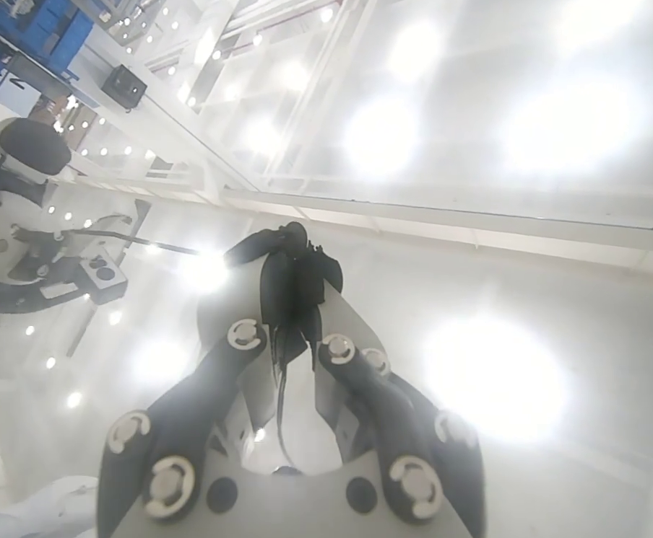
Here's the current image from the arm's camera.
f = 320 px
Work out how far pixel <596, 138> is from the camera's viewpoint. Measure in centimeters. 228.5 centimeters
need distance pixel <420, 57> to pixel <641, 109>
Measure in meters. 2.111 meters
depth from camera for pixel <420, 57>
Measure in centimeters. 358.9 centimeters
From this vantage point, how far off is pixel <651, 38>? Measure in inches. 96.9 inches
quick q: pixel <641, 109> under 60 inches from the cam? No
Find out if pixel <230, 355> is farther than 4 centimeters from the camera Yes
